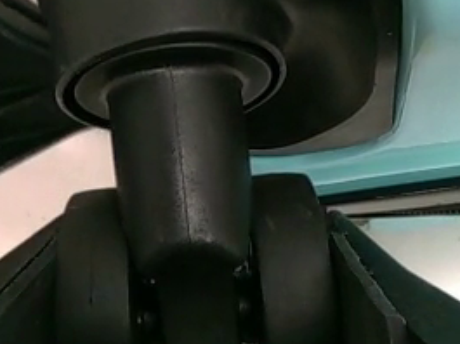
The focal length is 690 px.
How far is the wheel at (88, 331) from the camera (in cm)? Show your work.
Actual span: about 1.3 cm
Opposite edges: (56, 335), (136, 326)
Apparent span = sqrt((136 - 56)^2 + (335 - 326)^2) = 81 px
Distance = focal length * actual span / apparent span = 690 * 1.3 / 81 = 11.1 cm
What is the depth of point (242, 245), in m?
0.114
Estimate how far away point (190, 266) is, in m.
0.113
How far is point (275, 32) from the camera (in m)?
0.119
